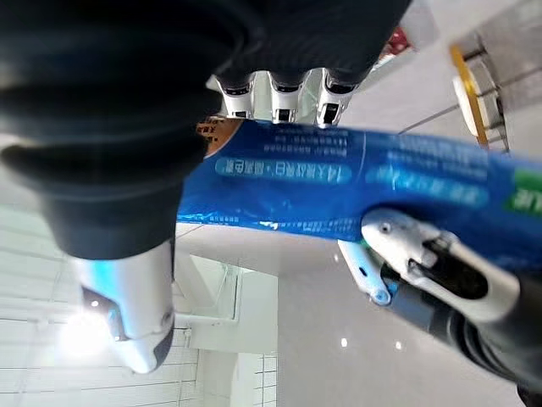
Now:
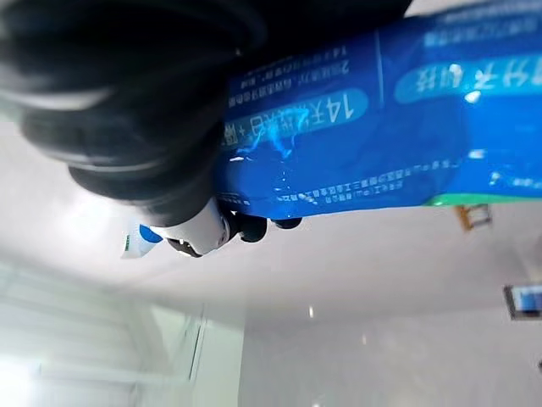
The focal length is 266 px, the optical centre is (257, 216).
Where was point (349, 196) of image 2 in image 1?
moved
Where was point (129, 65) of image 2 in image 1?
on the gripper
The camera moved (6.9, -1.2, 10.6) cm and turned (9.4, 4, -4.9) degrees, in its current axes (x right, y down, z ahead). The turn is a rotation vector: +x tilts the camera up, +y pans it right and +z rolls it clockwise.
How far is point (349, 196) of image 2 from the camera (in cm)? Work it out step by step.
Same point in image 1: it moved, so can't triangulate
Depth: about 9.9 cm
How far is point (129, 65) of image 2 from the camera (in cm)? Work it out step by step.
Same point in image 1: it moves with the camera, so can't triangulate
Depth: about 5.0 cm
